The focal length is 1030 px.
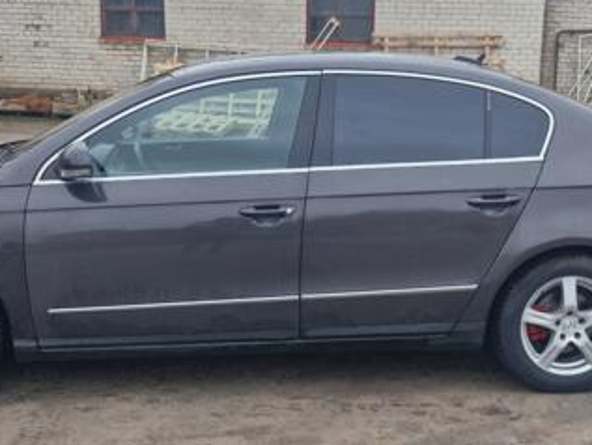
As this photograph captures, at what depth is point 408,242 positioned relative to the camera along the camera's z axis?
15.3 feet

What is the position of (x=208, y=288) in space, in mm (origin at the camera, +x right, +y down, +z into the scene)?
(-391, 299, 4642)

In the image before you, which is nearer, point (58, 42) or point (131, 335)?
point (131, 335)

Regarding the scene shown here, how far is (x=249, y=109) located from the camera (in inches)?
186

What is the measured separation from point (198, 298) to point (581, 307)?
180 cm

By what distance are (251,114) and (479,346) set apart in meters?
1.54

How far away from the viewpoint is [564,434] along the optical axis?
4.35 metres

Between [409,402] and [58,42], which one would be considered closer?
[409,402]

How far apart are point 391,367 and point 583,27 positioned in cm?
1518

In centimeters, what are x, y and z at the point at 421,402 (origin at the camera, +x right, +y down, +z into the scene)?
(58, 84, 474)

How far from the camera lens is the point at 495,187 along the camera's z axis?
4691mm

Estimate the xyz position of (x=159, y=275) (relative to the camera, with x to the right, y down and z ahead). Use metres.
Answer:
(-0.60, 0.24, 4.62)

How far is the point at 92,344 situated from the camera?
471 centimetres

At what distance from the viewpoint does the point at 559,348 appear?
4.81 m

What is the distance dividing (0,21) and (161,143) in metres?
15.6

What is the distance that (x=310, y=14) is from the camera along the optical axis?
18.8 meters

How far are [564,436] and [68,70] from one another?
1630cm

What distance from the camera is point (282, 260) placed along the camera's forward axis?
464 centimetres

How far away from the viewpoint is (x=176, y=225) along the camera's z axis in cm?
458

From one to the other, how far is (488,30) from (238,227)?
14806 millimetres
